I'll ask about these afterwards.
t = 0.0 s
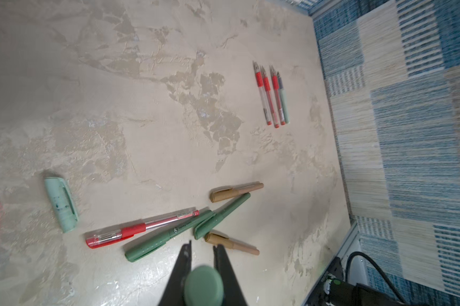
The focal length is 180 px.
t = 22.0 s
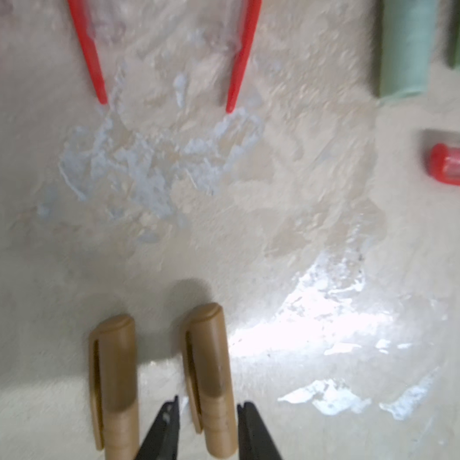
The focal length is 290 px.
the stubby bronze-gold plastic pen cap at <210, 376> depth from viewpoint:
107mm
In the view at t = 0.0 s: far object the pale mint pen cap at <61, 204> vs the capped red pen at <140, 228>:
The capped red pen
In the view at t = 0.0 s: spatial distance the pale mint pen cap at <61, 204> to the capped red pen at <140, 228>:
91mm
